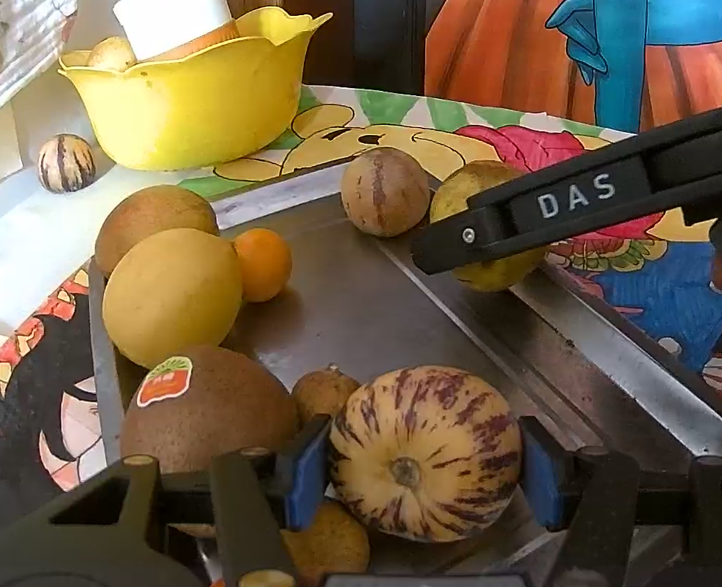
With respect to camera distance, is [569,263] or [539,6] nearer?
[569,263]

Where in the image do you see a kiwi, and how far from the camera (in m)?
(207,412), 0.141 m

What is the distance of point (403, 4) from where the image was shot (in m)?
0.637

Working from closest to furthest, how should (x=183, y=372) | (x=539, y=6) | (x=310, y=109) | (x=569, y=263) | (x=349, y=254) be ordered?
(x=183, y=372) → (x=569, y=263) → (x=349, y=254) → (x=310, y=109) → (x=539, y=6)

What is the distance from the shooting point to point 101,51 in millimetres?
353

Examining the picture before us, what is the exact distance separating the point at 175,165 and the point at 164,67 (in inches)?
3.31

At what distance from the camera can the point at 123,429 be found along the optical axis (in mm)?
146

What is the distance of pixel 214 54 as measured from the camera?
30.0 cm

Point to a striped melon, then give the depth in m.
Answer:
[425, 452], 0.120 m

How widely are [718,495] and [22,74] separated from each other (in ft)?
1.497

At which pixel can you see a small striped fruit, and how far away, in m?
(66, 164), 0.369 m

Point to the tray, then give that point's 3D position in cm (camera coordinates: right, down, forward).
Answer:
(622, 369), at (10.3, 3.0, 19.3)

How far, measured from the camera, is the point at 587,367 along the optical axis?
202 mm

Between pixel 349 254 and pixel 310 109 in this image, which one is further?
pixel 310 109

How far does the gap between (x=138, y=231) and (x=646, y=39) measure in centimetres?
65.5

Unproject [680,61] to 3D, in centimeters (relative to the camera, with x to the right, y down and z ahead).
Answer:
(41.6, -31.5, 57.2)

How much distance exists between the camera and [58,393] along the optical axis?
208mm

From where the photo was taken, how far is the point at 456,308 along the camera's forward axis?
0.239 meters

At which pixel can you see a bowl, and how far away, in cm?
(196, 101), 32.5 cm

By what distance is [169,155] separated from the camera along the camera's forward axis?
0.357 m

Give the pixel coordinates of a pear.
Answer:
[498, 272]

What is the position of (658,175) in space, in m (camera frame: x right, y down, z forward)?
(0.069, -0.028, 0.110)
